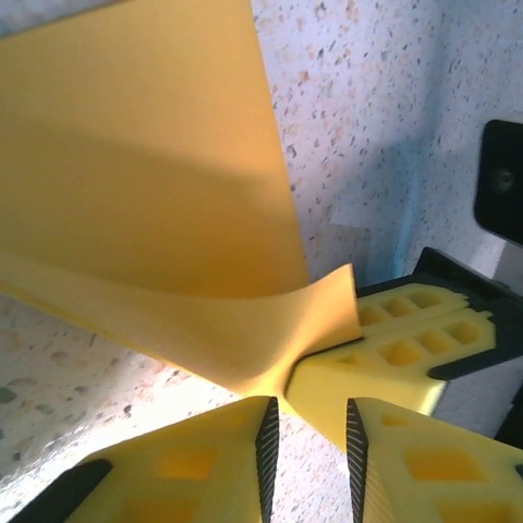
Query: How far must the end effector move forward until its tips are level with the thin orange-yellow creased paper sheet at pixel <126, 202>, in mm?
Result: 10
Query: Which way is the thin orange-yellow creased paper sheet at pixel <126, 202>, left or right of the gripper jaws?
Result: left
